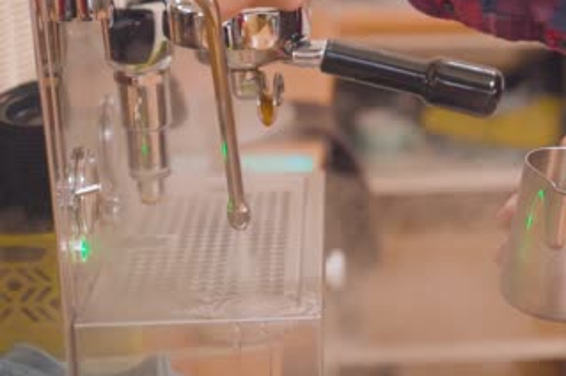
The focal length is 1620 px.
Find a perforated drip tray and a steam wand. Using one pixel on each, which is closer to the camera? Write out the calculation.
Perforated drip tray: pixel (212, 259), depth ≈ 112.0 cm
Steam wand: pixel (215, 43), depth ≈ 93.7 cm
Depths: 93.7 < 112.0
Closer to the camera: steam wand
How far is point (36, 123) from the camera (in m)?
1.024
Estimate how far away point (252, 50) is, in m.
1.021
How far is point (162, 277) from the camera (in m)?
1.088
